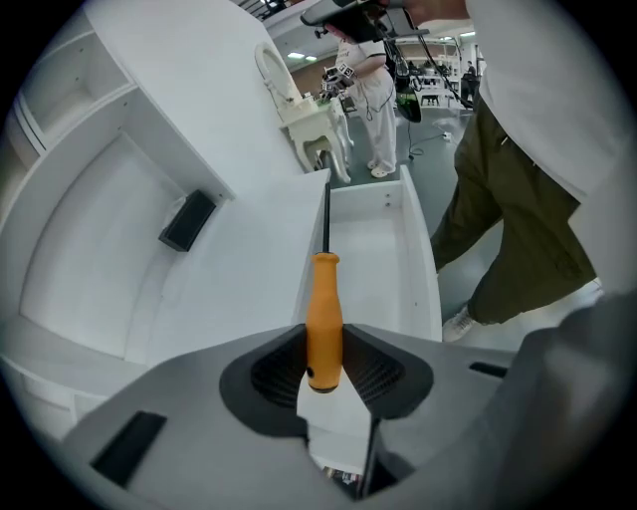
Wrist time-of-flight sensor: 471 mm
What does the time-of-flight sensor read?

471 mm

Which one is more distant from the lens: the screwdriver at (322, 314) or pixel (281, 145)?

Pixel (281, 145) is more distant.

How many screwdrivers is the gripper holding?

The gripper is holding one screwdriver.

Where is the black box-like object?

On the white shelf unit

Which is at a greater distance from the camera, pixel (237, 321) or pixel (317, 309)?

Pixel (237, 321) is more distant.

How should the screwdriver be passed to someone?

Handle first, tip pointing away

Which of these is closer to the viewer: pixel (291, 302) or pixel (230, 164)?

Pixel (291, 302) is closer to the camera.

